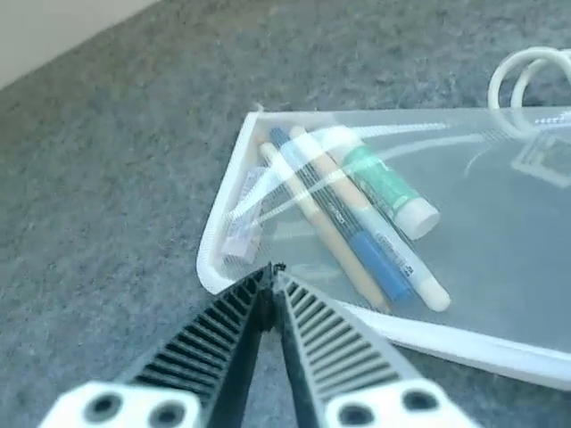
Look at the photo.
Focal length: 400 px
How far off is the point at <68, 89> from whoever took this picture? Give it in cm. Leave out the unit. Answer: 41.4
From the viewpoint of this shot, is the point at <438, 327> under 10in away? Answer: Yes.
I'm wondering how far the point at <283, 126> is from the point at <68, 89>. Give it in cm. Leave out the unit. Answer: 25.9
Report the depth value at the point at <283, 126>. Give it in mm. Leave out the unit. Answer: 294
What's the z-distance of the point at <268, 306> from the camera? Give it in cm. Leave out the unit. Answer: 12.6
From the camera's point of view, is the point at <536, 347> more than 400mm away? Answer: No.
